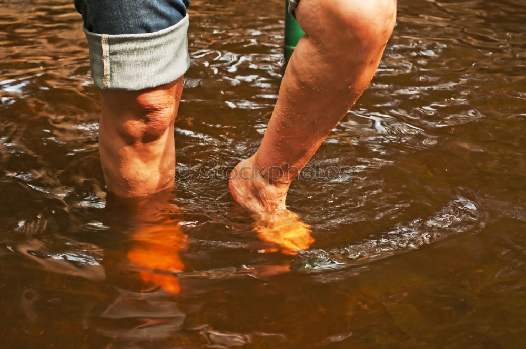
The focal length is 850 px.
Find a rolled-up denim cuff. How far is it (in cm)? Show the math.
Position in the image: (139, 57)
Edge pixels: (90, 64), (187, 50)
Size in pixels = √((187 − 90)² + (64 − 50)²) = 98 px
Physical size ≈ 16.5 cm
Distance from the camera = focal length × physical size ÷ size in pixels = 850 × 16.5 ÷ 98 = 143.1 cm
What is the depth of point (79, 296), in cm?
132.4
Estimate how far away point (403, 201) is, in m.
1.572
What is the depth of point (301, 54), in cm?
137.3
